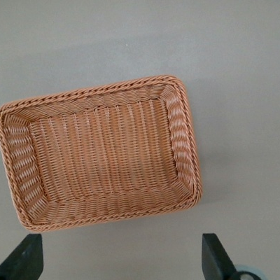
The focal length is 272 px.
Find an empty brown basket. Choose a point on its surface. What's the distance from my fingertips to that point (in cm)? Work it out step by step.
Where the fingertips would meet: pixel (122, 239), depth ~ 16.4 cm
Empty brown basket: pixel (183, 135), depth ~ 49.0 cm
Ahead = object depth - fingertip depth = 49.0 - 16.4 = 32.6 cm
Right of the fingertips ~ 8.9 cm
Down from the fingertips ~ -6.6 cm
Distance = sqrt(ahead**2 + right**2 + down**2) = sqrt(32.6**2 + 8.9**2 + (-6.6)**2) = 34.4 cm
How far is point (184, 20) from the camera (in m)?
0.514
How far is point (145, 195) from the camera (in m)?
0.537
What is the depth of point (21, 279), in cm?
12.3
